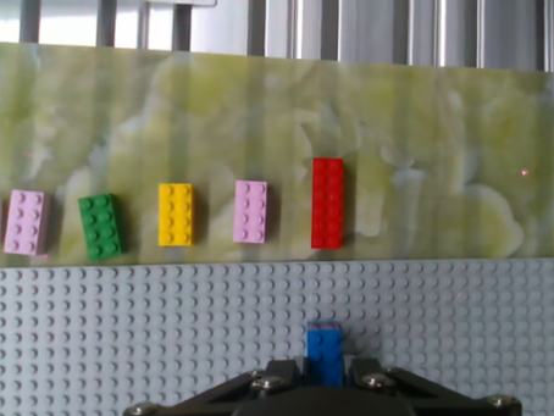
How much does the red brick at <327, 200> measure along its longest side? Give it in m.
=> 0.046 m
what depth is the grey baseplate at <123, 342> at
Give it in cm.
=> 28.0 cm
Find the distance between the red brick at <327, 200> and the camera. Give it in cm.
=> 28.2 cm
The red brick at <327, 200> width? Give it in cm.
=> 1.6 cm
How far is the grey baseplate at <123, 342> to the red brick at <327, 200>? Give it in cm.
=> 12.6 cm
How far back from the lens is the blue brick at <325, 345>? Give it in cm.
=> 25.7 cm
